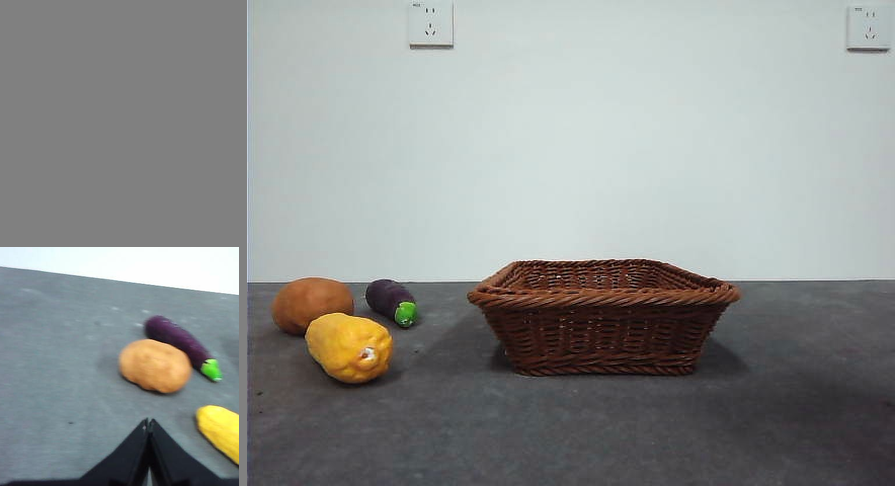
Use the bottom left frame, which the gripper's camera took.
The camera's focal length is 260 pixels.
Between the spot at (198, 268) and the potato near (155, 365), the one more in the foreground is the potato near (155, 365).
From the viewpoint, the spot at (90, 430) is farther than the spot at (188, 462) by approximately 7 inches.
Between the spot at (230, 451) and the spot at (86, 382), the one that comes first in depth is the spot at (230, 451).
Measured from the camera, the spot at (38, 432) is 10 inches away.
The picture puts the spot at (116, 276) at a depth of 28 inches.
